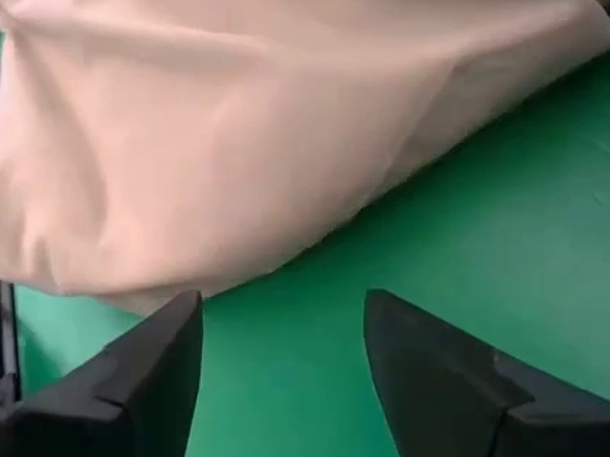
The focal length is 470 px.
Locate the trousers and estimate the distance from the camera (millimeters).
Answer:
[260,118], 140 millimeters

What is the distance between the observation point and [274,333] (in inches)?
6.66

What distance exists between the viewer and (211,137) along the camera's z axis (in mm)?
149

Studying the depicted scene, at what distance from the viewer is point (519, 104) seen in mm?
163

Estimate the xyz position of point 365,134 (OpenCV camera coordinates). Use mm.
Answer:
(16, -26, 135)

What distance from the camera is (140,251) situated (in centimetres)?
15.7

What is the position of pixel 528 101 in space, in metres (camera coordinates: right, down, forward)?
(0.072, -0.041, 0.162)

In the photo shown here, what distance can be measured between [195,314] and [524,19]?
110 mm

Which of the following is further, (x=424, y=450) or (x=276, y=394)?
(x=276, y=394)

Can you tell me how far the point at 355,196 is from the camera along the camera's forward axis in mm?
147

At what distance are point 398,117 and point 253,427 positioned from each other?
0.112 metres

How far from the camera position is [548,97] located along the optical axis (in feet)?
0.525

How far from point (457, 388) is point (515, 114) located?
0.389 feet

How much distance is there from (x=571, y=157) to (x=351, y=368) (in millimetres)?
93

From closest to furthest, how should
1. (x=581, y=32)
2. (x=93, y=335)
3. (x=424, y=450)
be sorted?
1. (x=424, y=450)
2. (x=581, y=32)
3. (x=93, y=335)

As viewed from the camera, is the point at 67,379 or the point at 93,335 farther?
the point at 93,335

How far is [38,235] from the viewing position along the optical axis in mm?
174

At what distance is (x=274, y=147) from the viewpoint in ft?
0.459
